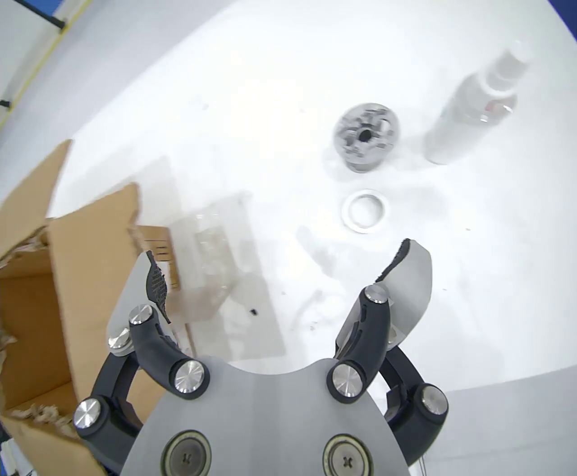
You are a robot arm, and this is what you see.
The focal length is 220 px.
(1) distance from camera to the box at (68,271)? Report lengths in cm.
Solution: 19.7 cm or so.
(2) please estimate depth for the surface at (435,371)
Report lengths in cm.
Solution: The camera is 21.5 cm from the surface at (435,371).
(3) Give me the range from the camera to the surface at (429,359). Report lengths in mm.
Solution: Around 217 mm.
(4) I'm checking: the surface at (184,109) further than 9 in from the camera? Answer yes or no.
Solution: yes
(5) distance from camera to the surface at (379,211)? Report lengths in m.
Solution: Around 0.242 m.
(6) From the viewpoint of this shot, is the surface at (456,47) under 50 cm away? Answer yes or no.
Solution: yes
